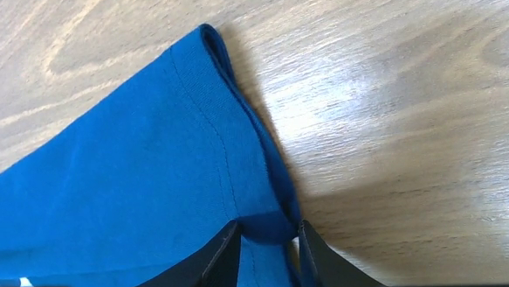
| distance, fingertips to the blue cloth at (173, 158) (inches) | 2.4 |
